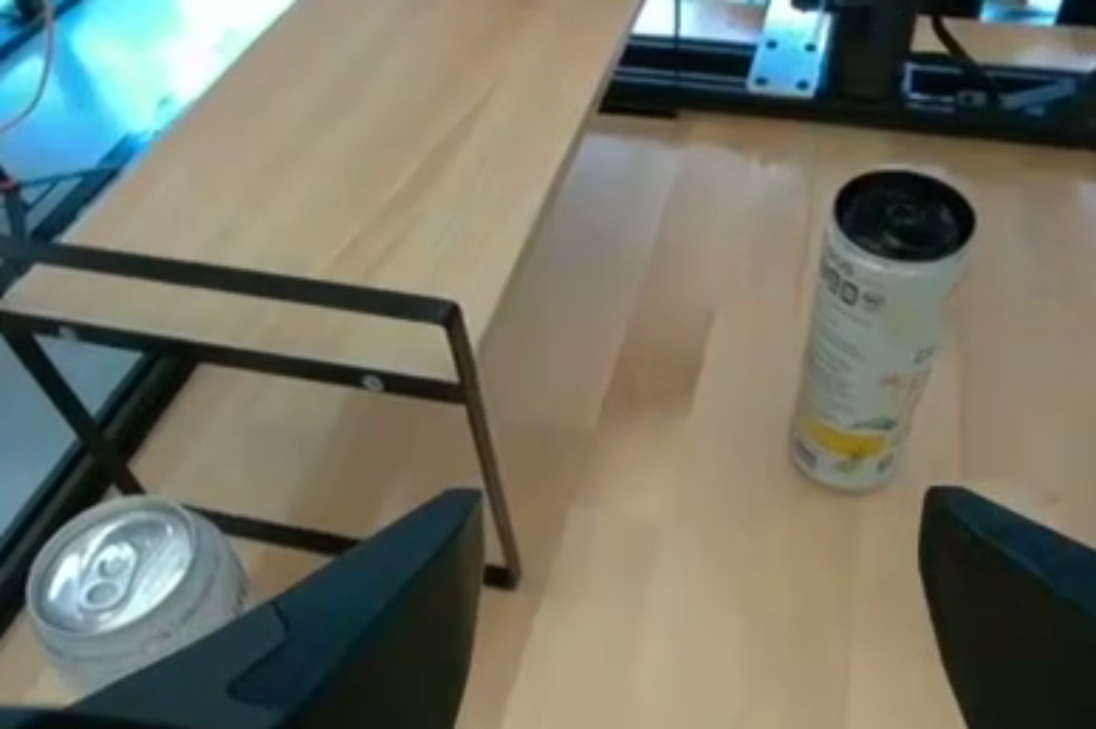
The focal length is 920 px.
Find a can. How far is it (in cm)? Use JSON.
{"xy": [879, 332], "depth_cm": 36.7}
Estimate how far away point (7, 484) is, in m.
1.531
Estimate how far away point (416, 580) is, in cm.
8.0
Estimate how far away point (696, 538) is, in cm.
44.1
